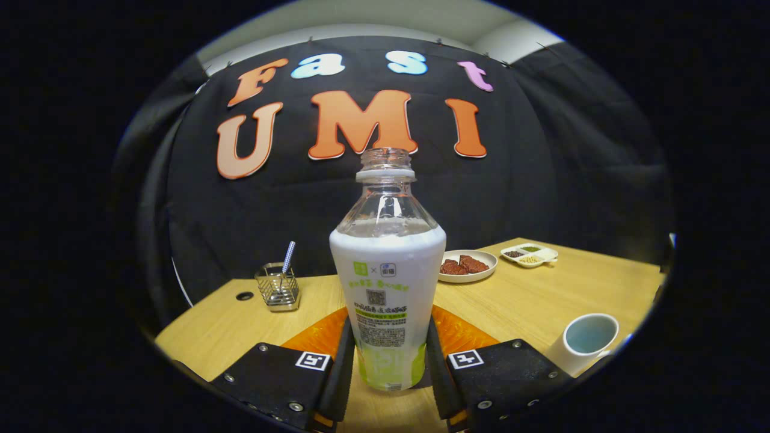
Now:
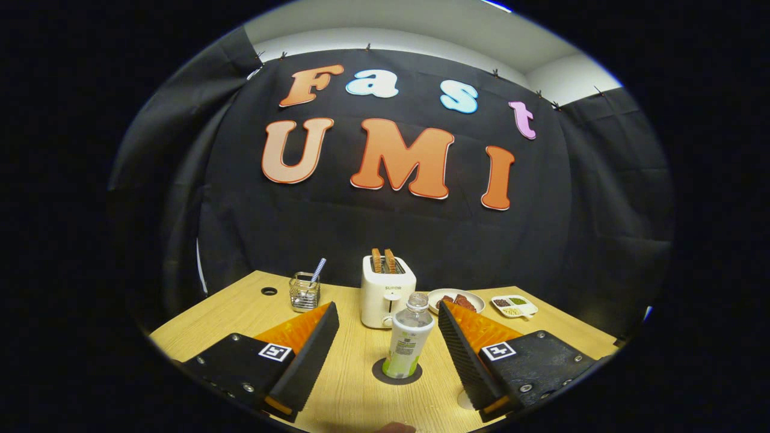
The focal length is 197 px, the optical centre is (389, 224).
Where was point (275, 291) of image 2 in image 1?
[251, 295]
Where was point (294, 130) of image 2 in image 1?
[244, 123]
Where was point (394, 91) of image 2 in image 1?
[341, 68]
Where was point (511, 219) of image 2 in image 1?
[491, 166]
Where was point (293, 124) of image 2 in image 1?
[243, 117]
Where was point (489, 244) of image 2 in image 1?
[478, 196]
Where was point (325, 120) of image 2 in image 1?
[273, 105]
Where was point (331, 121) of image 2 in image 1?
[279, 104]
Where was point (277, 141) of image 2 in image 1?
[228, 138]
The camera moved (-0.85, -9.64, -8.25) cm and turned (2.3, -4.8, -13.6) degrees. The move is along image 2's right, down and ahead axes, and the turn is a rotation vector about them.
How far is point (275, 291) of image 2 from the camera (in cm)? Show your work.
In image 1: (251, 295)
Lens distortion: too large to triangulate
Estimated depth ~ 49.8 cm
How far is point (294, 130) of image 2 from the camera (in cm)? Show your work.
In image 1: (244, 123)
Lens distortion: too large to triangulate
Estimated depth ~ 60.3 cm
